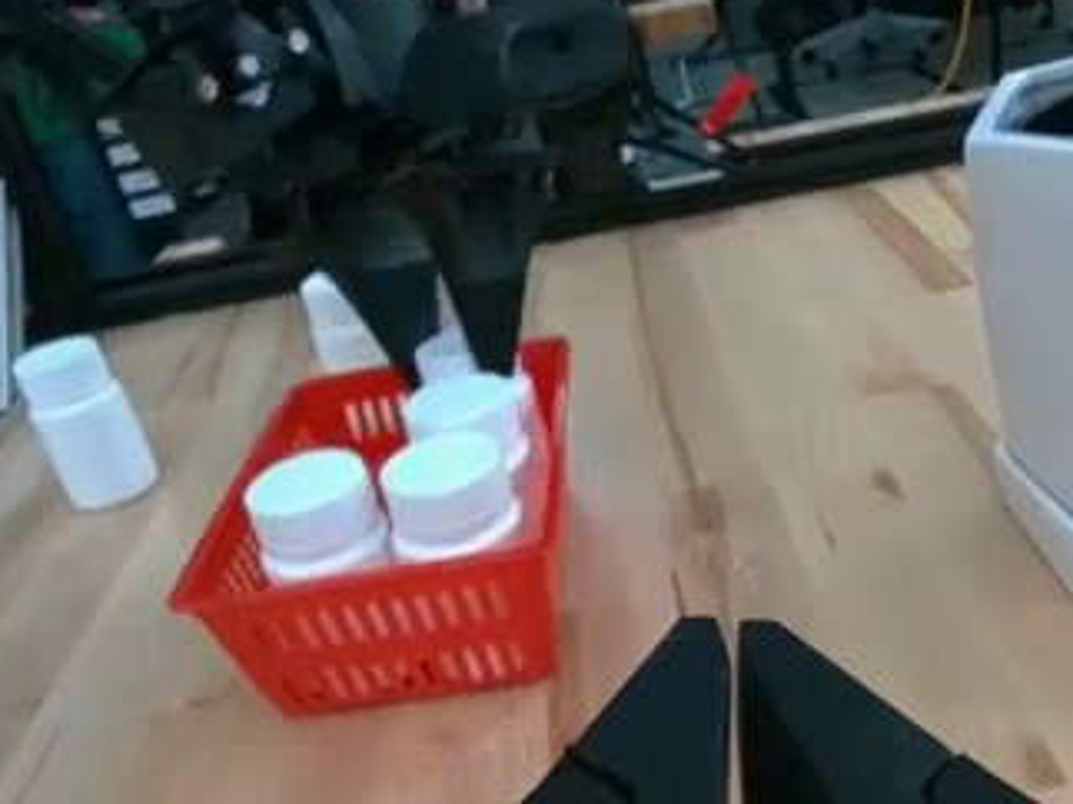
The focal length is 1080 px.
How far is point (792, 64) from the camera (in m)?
4.359
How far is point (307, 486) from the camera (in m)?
0.311
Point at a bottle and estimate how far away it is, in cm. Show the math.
Location: (81, 416)
Opposite edges: (44, 342), (123, 499)
Size in the image = sqrt((123 - 44)^2 + (499 - 342)^2) = 176 px
Actual size: about 7.7 cm
Depth = focal length * actual size / size in the image = 1080 * 7.7 / 176 = 47.2 cm
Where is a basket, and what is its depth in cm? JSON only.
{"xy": [400, 632], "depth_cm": 31.5}
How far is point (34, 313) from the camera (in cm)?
70.0
